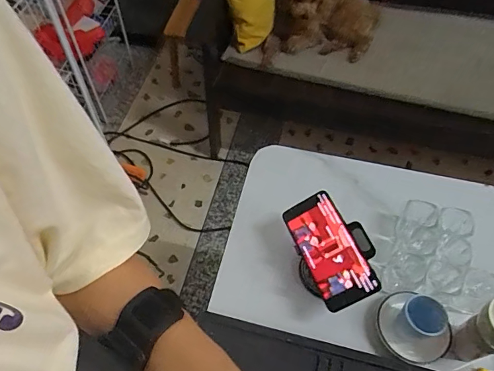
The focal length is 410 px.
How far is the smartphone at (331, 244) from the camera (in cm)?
58.3
